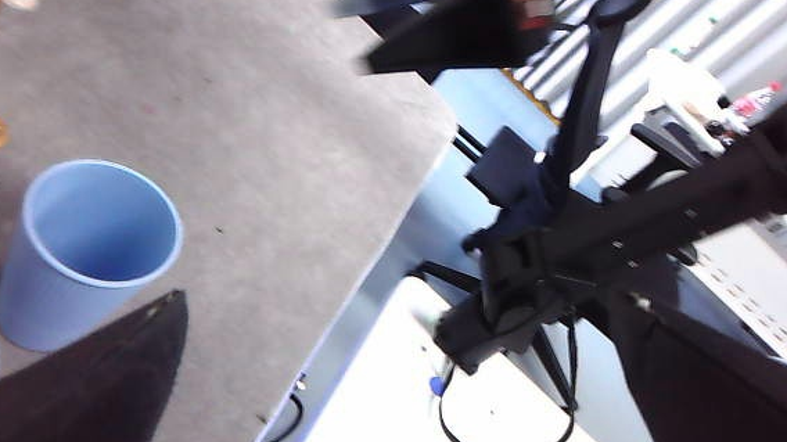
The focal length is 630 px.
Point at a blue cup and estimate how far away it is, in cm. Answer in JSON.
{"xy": [99, 232], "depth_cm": 39.8}
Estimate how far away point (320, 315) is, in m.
0.550
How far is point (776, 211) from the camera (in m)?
0.482
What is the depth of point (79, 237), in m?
0.395
